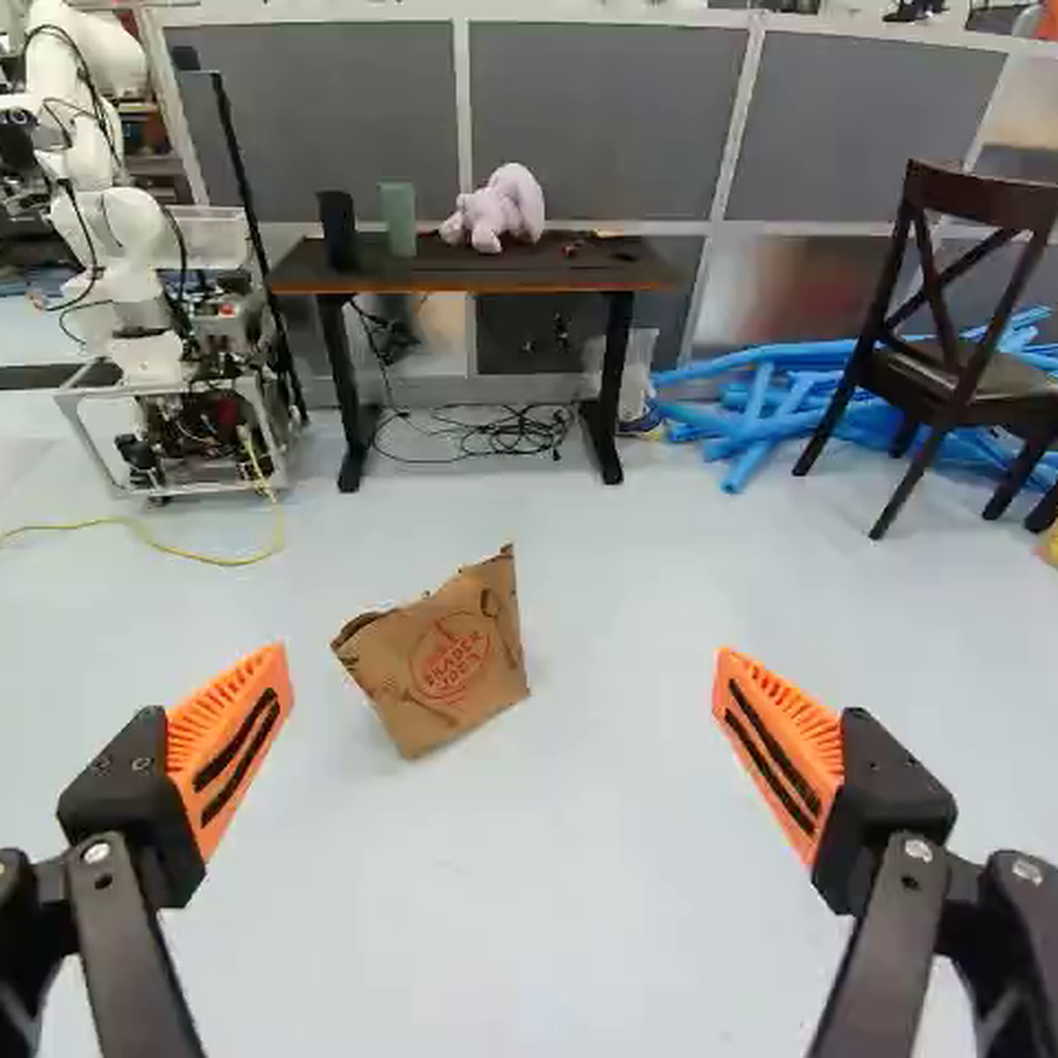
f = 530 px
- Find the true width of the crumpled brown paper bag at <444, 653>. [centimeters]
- Approx. 32.2 cm
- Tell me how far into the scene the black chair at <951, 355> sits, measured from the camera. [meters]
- Approx. 1.314 m
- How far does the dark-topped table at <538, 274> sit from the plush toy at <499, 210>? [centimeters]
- Approx. 29.5 cm
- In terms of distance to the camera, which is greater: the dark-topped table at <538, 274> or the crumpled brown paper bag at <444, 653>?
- The dark-topped table
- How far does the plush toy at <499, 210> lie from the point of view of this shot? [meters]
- Approx. 1.508 m
